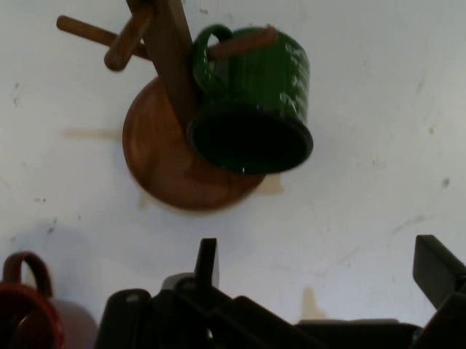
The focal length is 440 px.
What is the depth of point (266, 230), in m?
0.395
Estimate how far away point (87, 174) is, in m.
0.431
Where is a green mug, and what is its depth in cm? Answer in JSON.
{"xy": [248, 129], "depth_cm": 35.9}
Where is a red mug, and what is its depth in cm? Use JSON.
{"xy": [36, 320], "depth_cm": 38.3}
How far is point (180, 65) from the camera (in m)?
0.282
